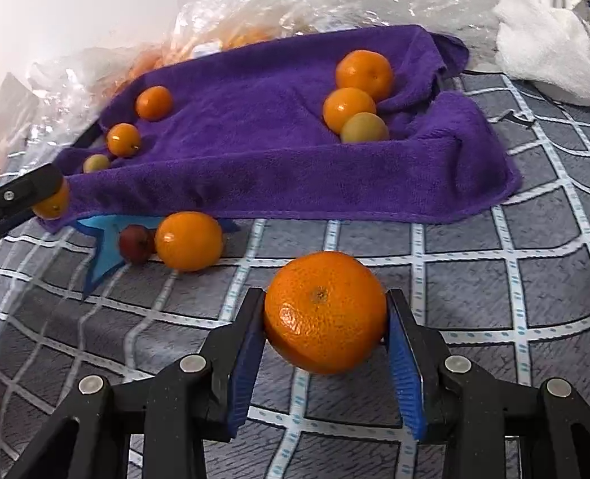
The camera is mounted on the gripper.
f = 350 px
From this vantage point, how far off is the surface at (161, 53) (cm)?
43.8 centimeters.
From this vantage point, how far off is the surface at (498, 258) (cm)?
13.5 centimeters.
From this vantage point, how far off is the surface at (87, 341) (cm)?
16.5 centimeters.
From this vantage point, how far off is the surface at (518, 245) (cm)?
13.6 centimeters.
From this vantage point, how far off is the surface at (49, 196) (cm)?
16.4 centimeters.
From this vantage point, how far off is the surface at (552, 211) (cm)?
13.8 centimeters.
